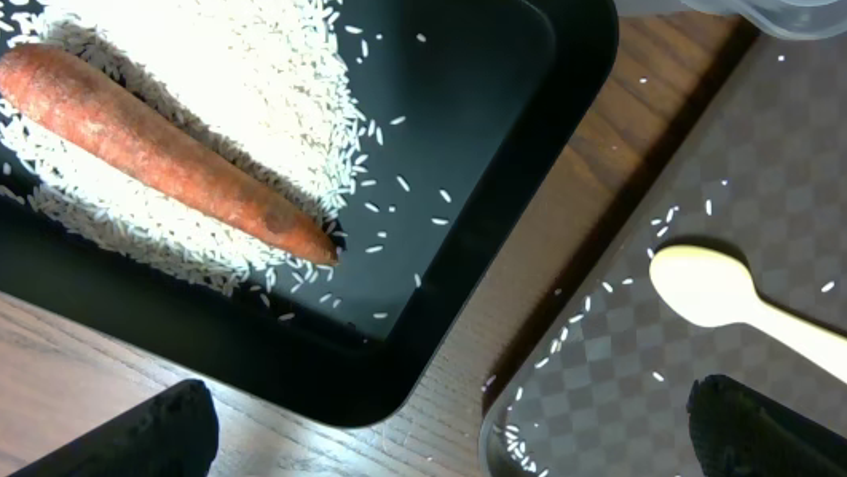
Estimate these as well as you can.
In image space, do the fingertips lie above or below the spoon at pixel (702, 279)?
below

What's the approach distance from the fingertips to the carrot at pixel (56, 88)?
0.099 m

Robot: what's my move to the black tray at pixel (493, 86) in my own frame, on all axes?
right: 0.018 m, then up: 0.030 m, then forward: 0.138 m

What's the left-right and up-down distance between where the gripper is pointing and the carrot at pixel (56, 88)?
left: 0.128 m, then up: 0.038 m

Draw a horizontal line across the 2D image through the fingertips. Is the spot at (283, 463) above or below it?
below

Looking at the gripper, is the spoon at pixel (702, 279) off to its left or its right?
right

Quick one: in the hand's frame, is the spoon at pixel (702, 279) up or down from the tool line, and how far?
down: 0.055 m

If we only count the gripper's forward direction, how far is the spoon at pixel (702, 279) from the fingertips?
0.130 m

